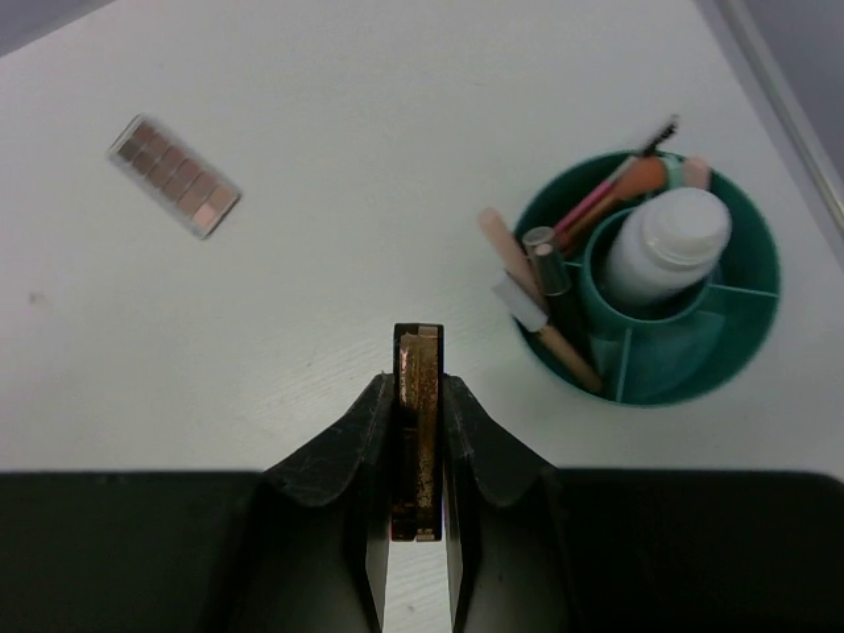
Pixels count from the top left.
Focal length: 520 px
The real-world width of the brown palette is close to 5.3 centimetres.
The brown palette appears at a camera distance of 45.0 centimetres.
